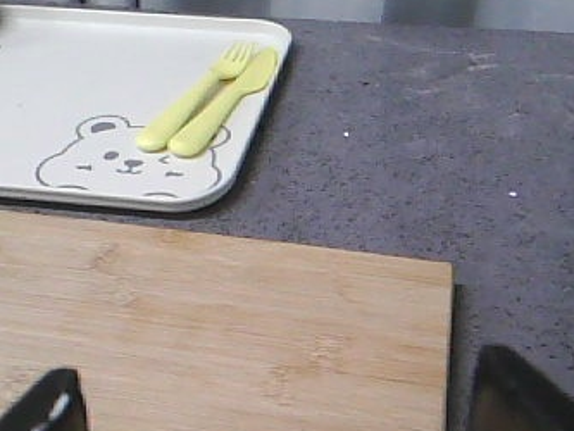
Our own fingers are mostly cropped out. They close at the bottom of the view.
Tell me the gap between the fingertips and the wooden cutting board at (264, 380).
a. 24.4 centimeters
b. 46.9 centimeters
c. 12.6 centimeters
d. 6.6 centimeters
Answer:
a.
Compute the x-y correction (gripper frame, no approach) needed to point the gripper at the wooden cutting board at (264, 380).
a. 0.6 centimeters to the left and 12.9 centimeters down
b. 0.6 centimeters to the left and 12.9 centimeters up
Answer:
a.
